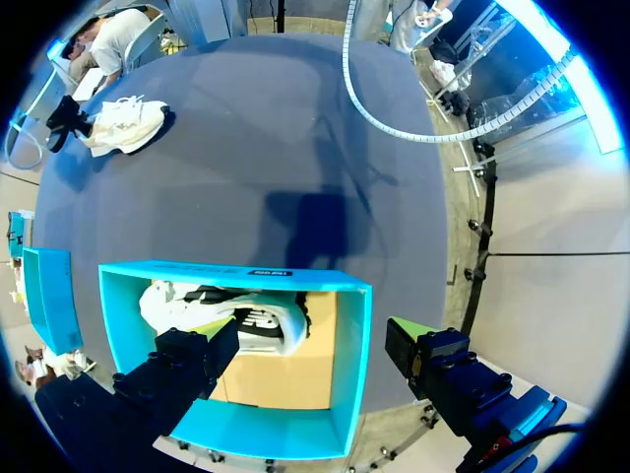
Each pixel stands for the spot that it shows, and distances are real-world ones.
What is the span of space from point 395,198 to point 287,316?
28.0 centimetres

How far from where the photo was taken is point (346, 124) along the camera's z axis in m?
0.363

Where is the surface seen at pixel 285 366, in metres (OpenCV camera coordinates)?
(-0.050, 0.226, 0.326)

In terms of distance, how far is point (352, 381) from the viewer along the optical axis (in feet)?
0.730

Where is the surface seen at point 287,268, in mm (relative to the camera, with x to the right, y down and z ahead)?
(-42, 45, 337)

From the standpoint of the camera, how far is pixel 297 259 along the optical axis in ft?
1.124

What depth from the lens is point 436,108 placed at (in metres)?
1.290

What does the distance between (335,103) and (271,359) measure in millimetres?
511

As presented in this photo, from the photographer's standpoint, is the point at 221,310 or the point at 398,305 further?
the point at 398,305

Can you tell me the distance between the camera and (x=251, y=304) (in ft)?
0.793

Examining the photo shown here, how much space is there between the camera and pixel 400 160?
0.370m

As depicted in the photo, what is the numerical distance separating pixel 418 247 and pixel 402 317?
13.8 cm

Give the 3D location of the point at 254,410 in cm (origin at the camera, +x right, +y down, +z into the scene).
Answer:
(-11.8, 33.9, 30.3)

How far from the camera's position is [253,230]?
33.8 cm

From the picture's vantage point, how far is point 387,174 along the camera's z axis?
0.365 meters

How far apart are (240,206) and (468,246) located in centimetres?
157.5

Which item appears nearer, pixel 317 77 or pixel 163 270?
pixel 163 270

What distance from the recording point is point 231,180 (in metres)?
0.338

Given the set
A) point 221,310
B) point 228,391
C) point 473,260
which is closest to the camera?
point 221,310

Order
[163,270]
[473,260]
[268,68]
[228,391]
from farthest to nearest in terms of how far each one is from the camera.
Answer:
[473,260], [268,68], [228,391], [163,270]

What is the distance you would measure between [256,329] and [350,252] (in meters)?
0.198

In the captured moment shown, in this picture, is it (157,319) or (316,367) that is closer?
(157,319)

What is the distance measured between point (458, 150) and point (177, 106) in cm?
182.8
